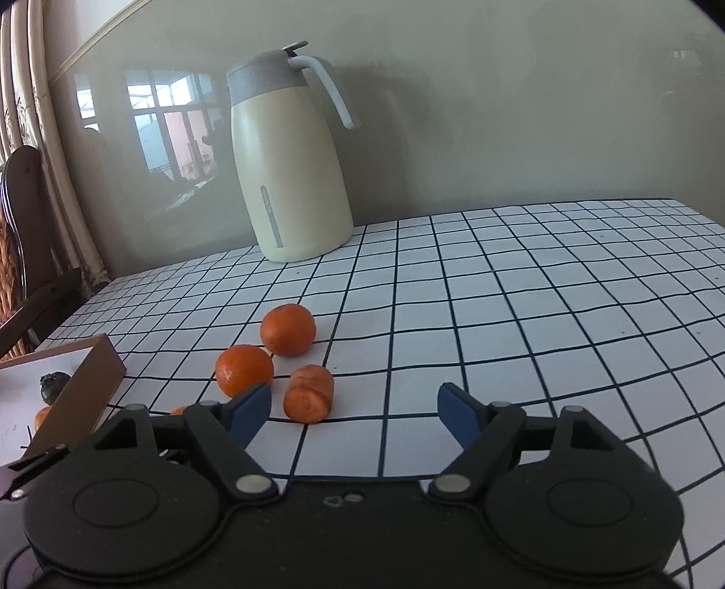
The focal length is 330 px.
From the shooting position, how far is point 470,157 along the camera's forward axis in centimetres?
45.1

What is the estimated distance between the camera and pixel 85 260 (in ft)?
1.961

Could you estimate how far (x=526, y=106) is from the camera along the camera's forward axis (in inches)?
15.49

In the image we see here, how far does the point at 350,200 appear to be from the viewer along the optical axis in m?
0.510

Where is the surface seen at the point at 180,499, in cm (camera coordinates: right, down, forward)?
(-3.1, 3.4, 4.7)

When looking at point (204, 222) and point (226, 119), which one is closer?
point (226, 119)

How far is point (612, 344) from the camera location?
0.181m

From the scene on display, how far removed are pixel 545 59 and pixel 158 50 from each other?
653 millimetres

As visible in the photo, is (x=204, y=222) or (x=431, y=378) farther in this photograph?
(x=204, y=222)

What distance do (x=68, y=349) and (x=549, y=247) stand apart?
1.739ft

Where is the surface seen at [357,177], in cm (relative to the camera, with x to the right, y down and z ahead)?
(0.4, -19.7, 49.2)

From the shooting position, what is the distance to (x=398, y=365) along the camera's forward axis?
0.724ft

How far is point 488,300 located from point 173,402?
26.6 cm

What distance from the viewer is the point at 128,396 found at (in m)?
0.247

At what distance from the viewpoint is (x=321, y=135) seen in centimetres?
37.4

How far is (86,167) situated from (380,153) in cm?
64.6

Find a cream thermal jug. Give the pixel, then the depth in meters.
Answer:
(290, 154), 0.363 meters

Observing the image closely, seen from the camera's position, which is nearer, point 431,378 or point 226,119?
point 431,378
